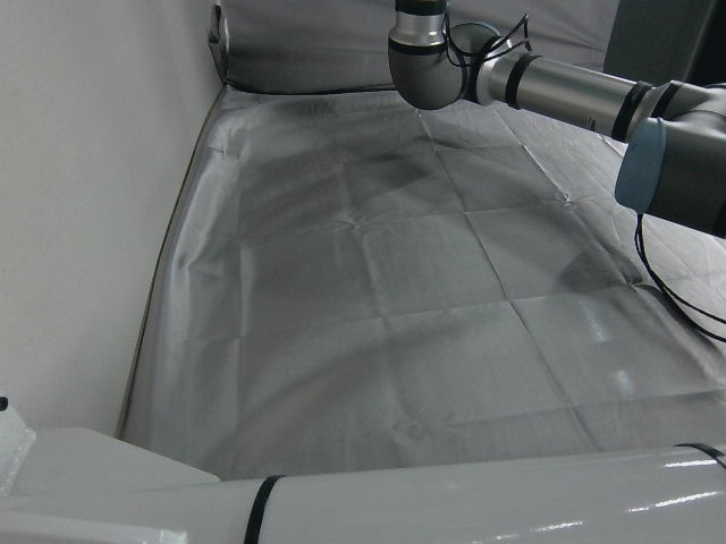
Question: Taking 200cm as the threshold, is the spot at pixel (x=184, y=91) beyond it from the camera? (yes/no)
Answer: no

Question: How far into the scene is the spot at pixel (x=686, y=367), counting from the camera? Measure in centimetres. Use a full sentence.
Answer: In camera coordinates, the spot at pixel (x=686, y=367) has a depth of 63.2cm.

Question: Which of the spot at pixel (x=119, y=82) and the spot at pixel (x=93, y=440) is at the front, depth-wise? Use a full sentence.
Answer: The nearer to the camera, of the spot at pixel (x=119, y=82) and the spot at pixel (x=93, y=440), is the spot at pixel (x=93, y=440).

